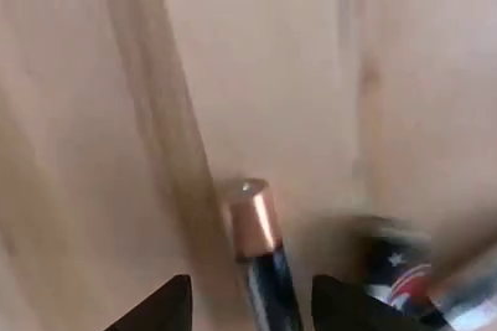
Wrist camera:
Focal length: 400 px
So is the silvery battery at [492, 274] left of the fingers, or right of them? right
